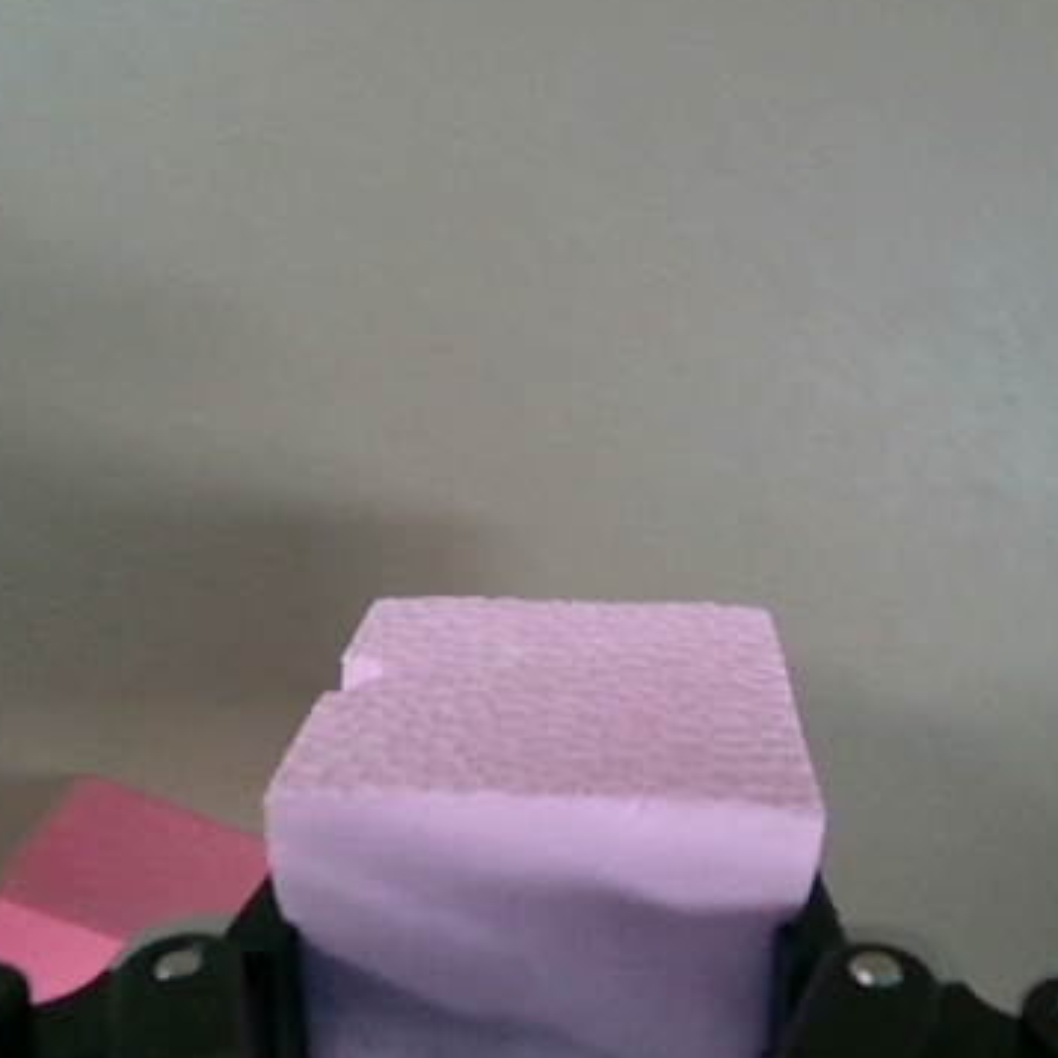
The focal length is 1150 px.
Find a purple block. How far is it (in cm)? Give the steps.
Location: (543, 822)
Opposite edges: (277, 881), (810, 881)
Size in the image = 810 − 277 = 533 px
Physical size ≈ 6.0 cm
Depth = focal length × physical size / size in the image = 1150 × 6.0 / 533 = 12.9 cm
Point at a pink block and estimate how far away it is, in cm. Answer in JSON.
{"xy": [117, 866], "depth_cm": 24.5}
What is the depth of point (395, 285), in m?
0.270
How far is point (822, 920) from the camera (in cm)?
12.7
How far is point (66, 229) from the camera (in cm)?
26.0
